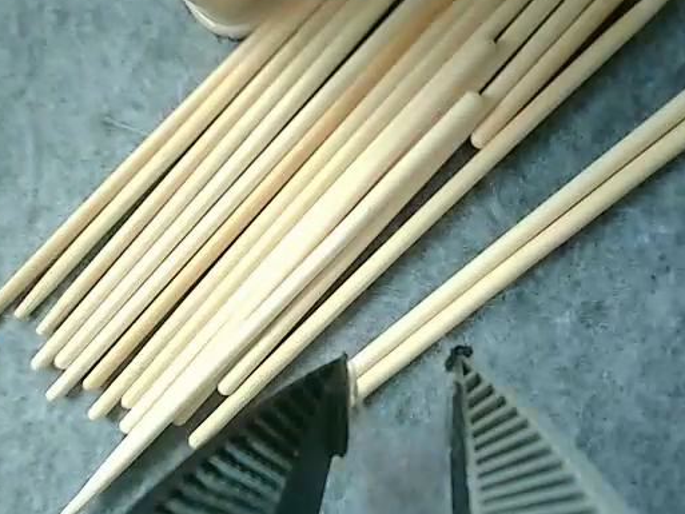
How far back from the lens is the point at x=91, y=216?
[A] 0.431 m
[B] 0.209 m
[B]
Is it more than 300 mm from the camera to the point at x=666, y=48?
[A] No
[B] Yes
[A]
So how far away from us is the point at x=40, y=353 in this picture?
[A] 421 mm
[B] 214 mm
[B]
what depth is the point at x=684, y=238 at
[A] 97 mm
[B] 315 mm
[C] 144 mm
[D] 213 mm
[C]
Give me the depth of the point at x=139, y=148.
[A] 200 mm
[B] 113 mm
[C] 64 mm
[A]
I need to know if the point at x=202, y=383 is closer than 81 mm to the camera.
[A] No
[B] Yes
[A]
